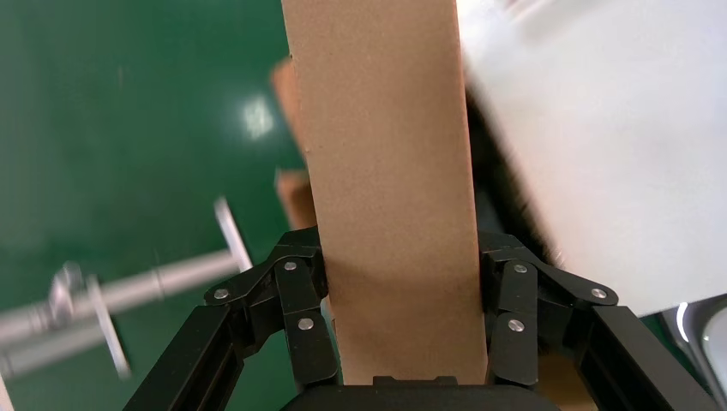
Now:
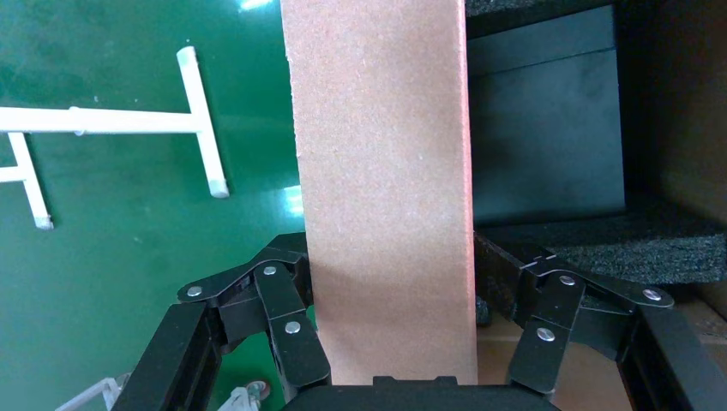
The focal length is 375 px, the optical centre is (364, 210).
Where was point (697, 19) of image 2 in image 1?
[495, 168]
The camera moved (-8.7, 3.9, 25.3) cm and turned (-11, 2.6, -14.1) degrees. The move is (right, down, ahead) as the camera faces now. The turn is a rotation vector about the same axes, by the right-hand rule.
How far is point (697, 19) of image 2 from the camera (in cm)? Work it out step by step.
Match in image 1: (495, 168)
Lens distortion: small
Corrected for the turn = (495, 168) rotated by (11, -2.6, 14.1) degrees = (495, 127)
Disparity in x = 495 - 697 = -202 px
Pixels from centre = 495 - 364 = 131 px
Depth = (focal length * move right - pixels from centre * move ahead) / disparity = (375 * (-8.7) - 131 * 25.3) / (-202) = (-3262.5 - 3314.3) / (-202) = -6576.8 / (-202) = 32.6 cm
